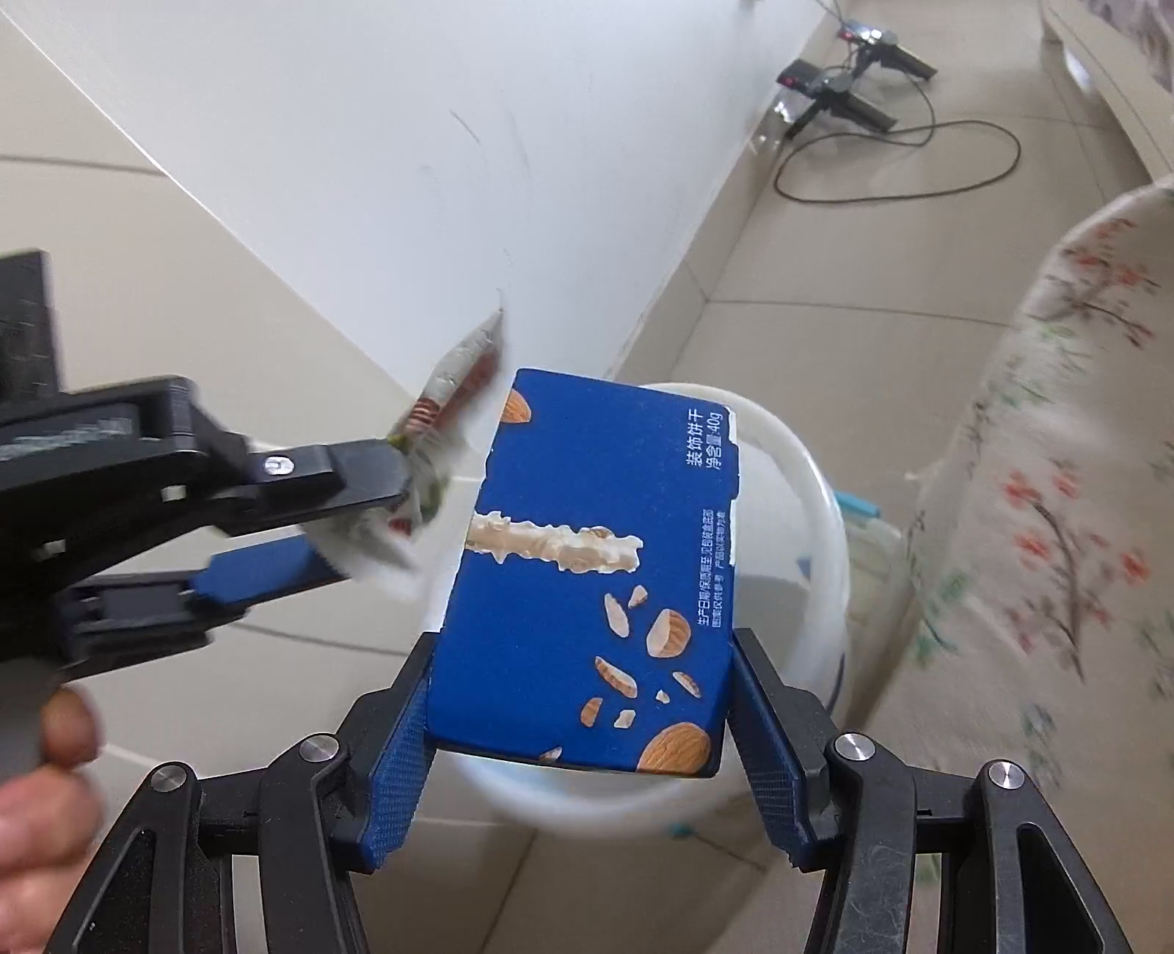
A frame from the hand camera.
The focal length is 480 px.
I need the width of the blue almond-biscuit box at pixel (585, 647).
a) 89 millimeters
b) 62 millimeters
b
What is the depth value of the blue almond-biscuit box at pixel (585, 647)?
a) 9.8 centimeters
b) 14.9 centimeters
a
